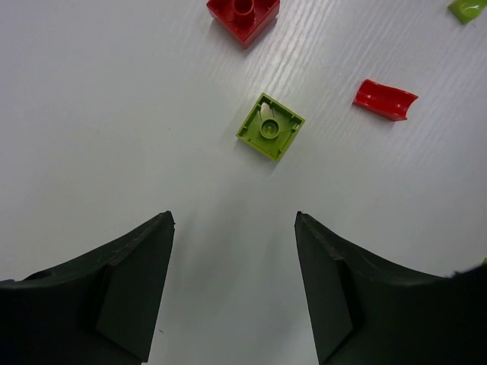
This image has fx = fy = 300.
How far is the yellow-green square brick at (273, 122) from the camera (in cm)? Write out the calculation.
Actual size ~ 3.2 cm
Endpoints: (257, 149), (284, 106)
Size in the image = sqrt((284 - 257)**2 + (149 - 106)**2) = 51 px
Distance from the camera = focal length * actual size / size in the image = 300 * 3.2 / 51 = 18.8 cm
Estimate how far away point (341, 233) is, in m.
0.214
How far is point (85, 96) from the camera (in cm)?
21.0
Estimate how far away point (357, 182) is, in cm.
20.8
